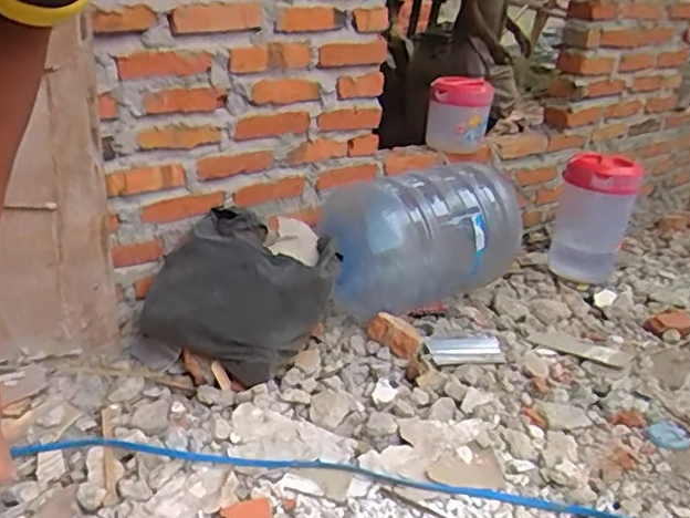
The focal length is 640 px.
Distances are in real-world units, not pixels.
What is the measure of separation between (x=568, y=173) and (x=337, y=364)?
81.7cm

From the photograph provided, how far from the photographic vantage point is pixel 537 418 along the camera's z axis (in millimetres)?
978

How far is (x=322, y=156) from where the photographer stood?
1314 millimetres

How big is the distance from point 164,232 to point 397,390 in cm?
49.7

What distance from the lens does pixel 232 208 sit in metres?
1.200

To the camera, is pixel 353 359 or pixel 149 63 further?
pixel 353 359

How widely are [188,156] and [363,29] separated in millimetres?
435

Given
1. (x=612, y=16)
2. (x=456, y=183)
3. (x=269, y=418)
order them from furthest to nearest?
1. (x=612, y=16)
2. (x=456, y=183)
3. (x=269, y=418)

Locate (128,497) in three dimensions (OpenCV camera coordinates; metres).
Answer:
(-0.286, 0.315, 0.835)

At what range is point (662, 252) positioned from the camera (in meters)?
1.695

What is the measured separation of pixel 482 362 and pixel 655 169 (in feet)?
3.968

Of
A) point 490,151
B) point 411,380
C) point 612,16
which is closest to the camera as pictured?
point 411,380

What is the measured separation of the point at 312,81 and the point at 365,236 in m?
0.322

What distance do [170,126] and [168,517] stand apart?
626 mm

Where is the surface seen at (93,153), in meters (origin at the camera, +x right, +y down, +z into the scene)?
(-0.397, -0.167, 0.996)

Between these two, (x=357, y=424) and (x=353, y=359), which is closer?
(x=357, y=424)

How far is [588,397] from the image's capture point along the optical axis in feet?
3.409

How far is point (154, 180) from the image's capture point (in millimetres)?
1090

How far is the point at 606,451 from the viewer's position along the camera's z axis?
36.67 inches

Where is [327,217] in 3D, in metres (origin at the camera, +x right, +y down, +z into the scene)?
(-0.036, -0.087, 1.343)

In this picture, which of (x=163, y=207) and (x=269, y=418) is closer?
(x=269, y=418)

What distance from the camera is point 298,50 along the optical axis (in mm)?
1186

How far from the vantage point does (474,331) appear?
4.138ft
